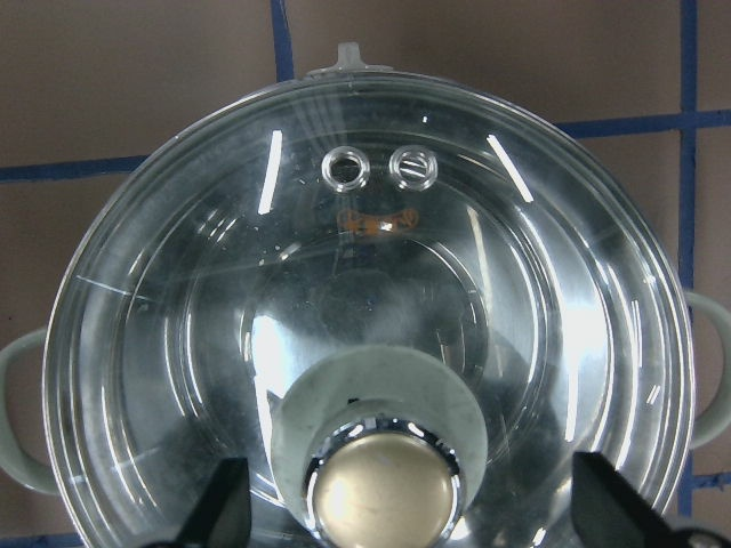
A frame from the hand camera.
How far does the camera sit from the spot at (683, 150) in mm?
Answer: 321 mm.
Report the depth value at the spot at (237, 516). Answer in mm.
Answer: 120 mm.
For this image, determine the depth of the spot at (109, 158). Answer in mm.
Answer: 311 mm.
